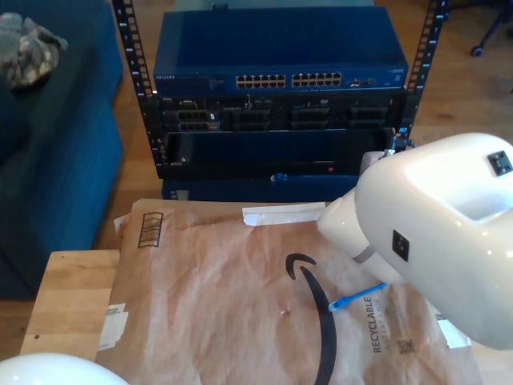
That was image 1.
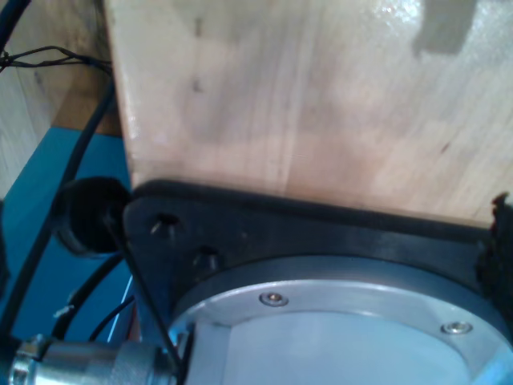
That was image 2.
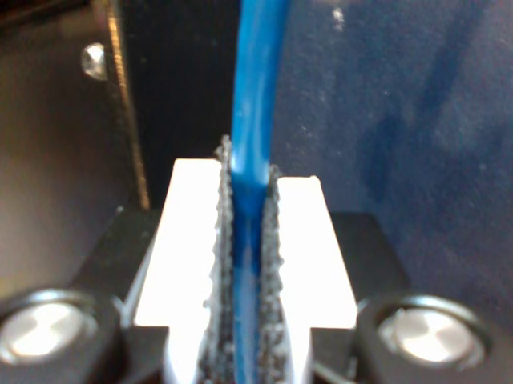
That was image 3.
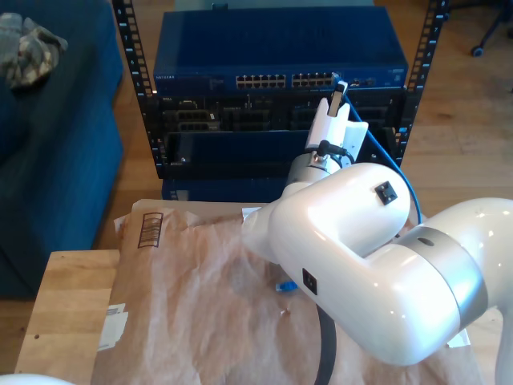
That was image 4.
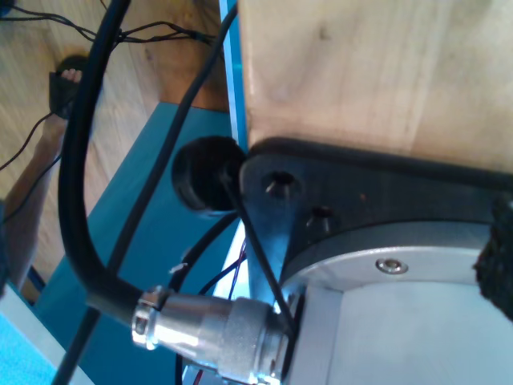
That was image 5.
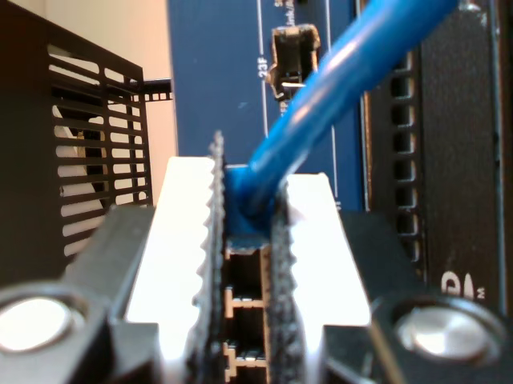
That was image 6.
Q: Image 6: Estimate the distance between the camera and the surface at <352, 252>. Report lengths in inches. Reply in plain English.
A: Around 3 inches.
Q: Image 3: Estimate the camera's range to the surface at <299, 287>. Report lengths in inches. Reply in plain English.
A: Maybe 3 inches.
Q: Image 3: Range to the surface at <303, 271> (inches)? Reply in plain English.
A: It's roughly 3 inches from the lens.
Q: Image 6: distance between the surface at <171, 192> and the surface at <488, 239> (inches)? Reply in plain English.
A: I get 3 inches.
